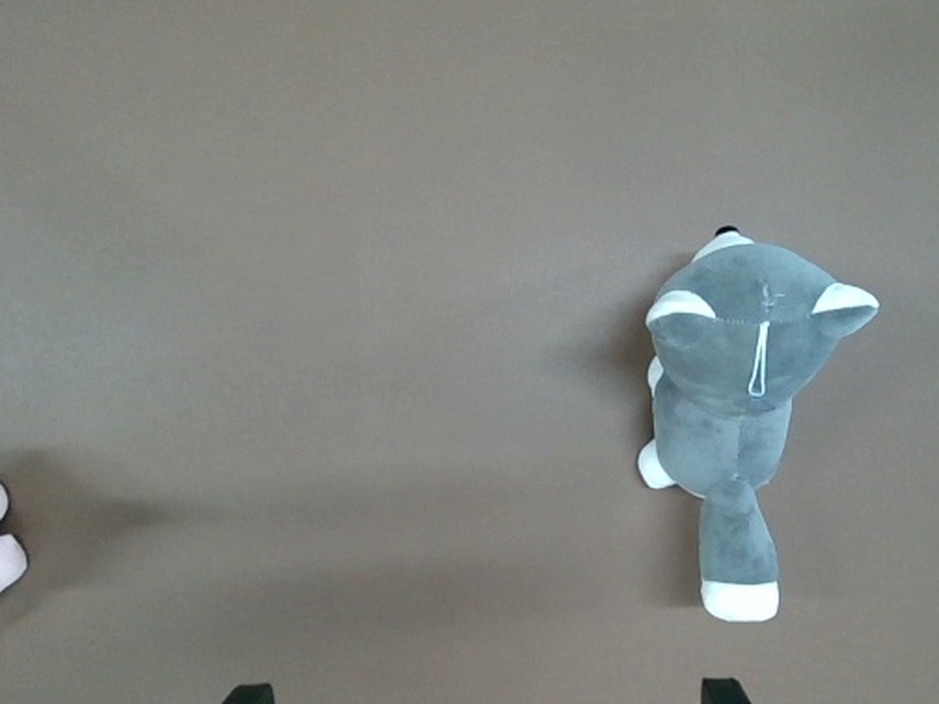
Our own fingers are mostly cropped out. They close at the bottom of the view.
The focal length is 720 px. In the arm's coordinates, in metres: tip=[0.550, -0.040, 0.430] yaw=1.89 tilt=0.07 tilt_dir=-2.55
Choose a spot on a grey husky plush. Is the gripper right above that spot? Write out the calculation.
Grey husky plush: pixel (746, 321)
Going straight down, the gripper lands at: (529, 476)
Offset right in the picture ≈ 0.134 m
Offset up in the picture ≈ 0.109 m
Picture right, in the arm's axes = (cos(yaw), sin(yaw)) = (cos(1.89), sin(1.89)) = (-0.314, 0.949)
Picture up, in the arm's axes = (-sin(yaw), cos(yaw)) = (-0.949, -0.314)
Move = offset right × picture right + offset up × picture up = 0.134 × (-0.314, 0.949) + 0.109 × (-0.949, -0.314) = (-0.146, 0.093) m
Goal = tip + move = (0.550, -0.040) + (-0.146, 0.093) = (0.404, 0.053) m
Distance to move = √((-0.146)² + 0.093²) = 0.173 m
Lined up (within 0.02 m)? 0.173 ≥ 0.02, so no
